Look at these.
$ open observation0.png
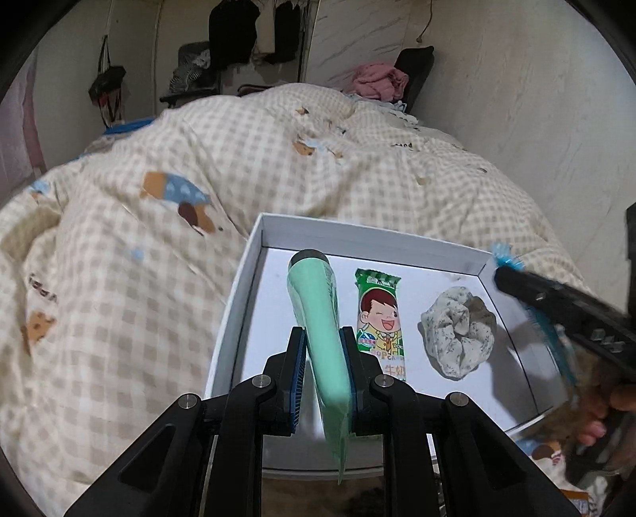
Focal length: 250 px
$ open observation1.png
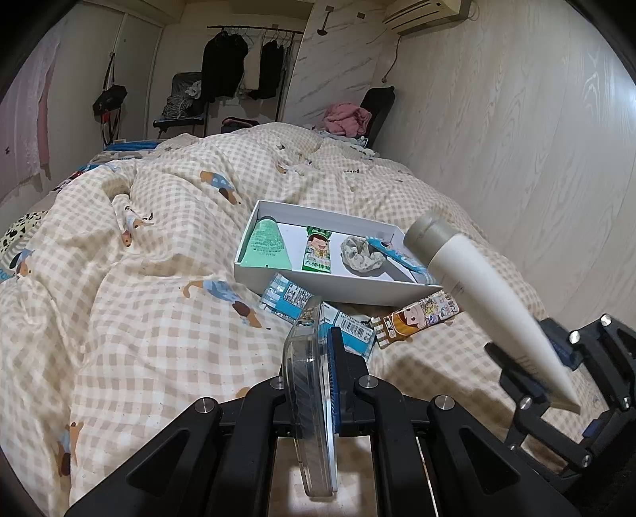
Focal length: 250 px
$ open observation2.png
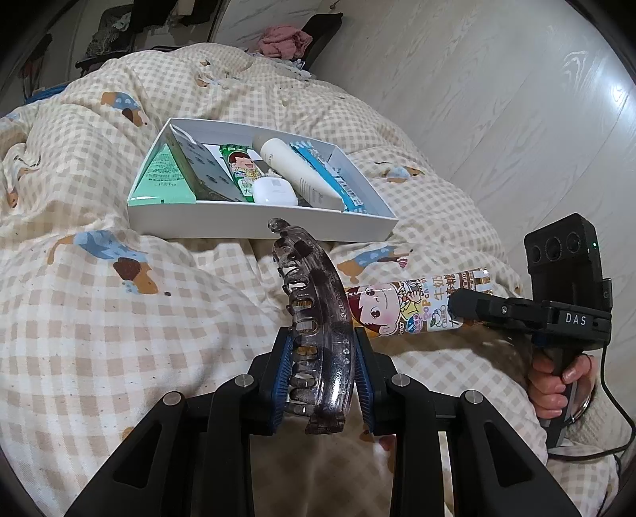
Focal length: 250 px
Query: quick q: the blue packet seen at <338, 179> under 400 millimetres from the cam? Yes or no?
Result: yes
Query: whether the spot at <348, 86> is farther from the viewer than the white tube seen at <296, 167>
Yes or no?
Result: yes
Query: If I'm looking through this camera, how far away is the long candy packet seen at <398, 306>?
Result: around 148 millimetres
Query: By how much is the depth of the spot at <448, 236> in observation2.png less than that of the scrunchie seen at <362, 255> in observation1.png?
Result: 108 millimetres
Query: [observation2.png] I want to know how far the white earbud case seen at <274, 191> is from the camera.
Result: around 230 millimetres
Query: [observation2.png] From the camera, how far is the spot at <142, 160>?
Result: around 191 millimetres
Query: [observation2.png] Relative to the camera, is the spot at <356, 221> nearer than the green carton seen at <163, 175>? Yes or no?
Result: no
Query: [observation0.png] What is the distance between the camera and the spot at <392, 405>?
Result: around 65 millimetres
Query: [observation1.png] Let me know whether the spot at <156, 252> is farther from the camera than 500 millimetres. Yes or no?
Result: no
